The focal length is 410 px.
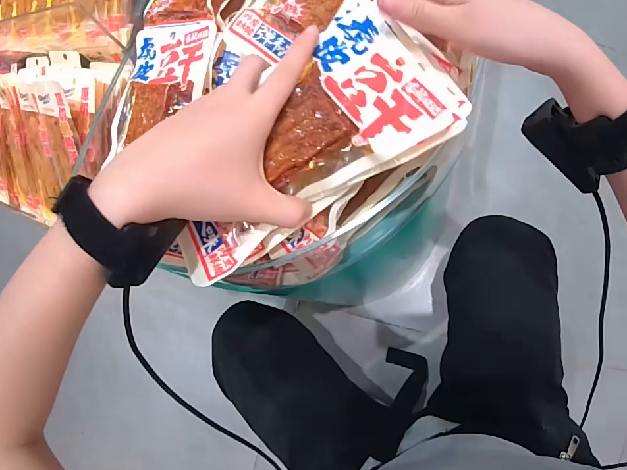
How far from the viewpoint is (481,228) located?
1.675ft

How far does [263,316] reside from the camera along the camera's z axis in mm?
554

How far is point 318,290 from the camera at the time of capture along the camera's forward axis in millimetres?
784

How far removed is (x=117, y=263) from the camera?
181 millimetres

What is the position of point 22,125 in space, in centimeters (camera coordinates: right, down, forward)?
(-33.4, -11.4, 35.8)

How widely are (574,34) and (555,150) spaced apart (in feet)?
0.322

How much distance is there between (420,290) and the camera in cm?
82.3

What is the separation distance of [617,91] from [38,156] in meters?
0.509

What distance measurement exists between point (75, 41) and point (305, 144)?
307 millimetres

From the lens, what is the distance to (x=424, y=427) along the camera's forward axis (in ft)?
1.433

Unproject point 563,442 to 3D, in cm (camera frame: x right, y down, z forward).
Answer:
(26.5, 23.5, 33.7)

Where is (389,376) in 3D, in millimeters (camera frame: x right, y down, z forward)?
(147, 285, 768)

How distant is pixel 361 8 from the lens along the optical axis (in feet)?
0.745

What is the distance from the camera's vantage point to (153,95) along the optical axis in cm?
29.6

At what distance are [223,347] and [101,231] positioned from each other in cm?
39.8

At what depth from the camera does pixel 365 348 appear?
79.3 cm
